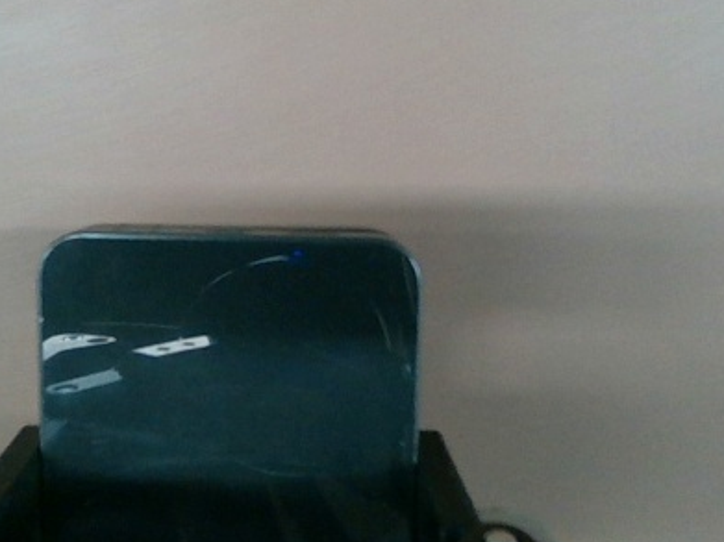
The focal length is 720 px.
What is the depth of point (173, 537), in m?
0.141
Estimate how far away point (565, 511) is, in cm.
19.8
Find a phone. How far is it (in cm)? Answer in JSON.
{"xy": [232, 430], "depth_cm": 14.0}
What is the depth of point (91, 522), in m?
0.141
